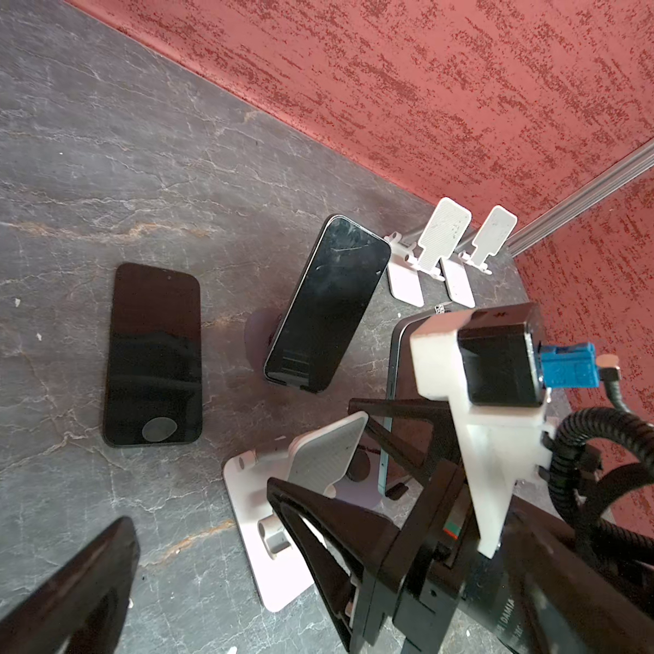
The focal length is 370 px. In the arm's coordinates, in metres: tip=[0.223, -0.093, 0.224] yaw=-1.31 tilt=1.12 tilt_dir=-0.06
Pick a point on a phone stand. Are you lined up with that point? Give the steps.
Phone stand: at (311, 464)
Spot straight below the gripper: (139, 561)
Gap right in the image ≈ 0.073 m
Gap up in the image ≈ 0.049 m
Image right, in the arm's axes = (cos(yaw), sin(yaw)) = (cos(-1.31), sin(-1.31)) = (0.258, -0.966)
Image up, in the arm's axes = (-sin(yaw), cos(yaw)) = (0.966, 0.258)
Move = gap right * image right + gap up * image up = 0.073 * (0.258, -0.966) + 0.049 * (0.966, 0.258) = (0.066, -0.058) m
New position = tip + move = (0.223, -0.093) + (0.066, -0.058) = (0.289, -0.151) m
Length of the move = sqrt(0.066^2 + (-0.058)^2) = 0.088 m
Lined up (within 0.02 m)? 0.088 >= 0.02, so no
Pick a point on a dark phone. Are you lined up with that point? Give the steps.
Dark phone: at (151, 407)
Spot straight below the gripper: (139, 561)
Gap right in the image ≈ -0.014 m (as if seen from straight overhead; perspective puts the point's pixel right of the landing spot)
Gap up in the image ≈ 0.097 m
Image right, in the arm's axes = (cos(yaw), sin(yaw)) = (cos(-1.31), sin(-1.31)) = (0.258, -0.966)
Image up, in the arm's axes = (-sin(yaw), cos(yaw)) = (0.966, 0.258)
Move = gap right * image right + gap up * image up = -0.014 * (0.258, -0.966) + 0.097 * (0.966, 0.258) = (0.090, 0.039) m
New position = tip + move = (0.223, -0.093) + (0.090, 0.039) = (0.313, -0.054) m
Length of the move = sqrt(0.090^2 + 0.039^2) = 0.098 m
Lined up (within 0.02 m)? 0.098 >= 0.02, so no
